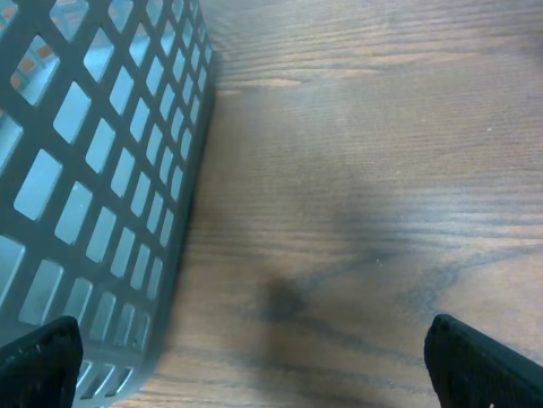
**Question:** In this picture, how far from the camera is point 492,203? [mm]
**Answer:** 262 mm from the camera.

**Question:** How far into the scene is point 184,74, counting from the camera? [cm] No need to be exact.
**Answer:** Depth: 27 cm.

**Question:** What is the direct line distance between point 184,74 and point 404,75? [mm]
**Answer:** About 196 mm.

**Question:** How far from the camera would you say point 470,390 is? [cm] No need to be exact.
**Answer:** 8 cm from the camera.

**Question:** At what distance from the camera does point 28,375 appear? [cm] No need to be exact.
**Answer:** 7 cm.

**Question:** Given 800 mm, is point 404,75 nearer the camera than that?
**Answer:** yes

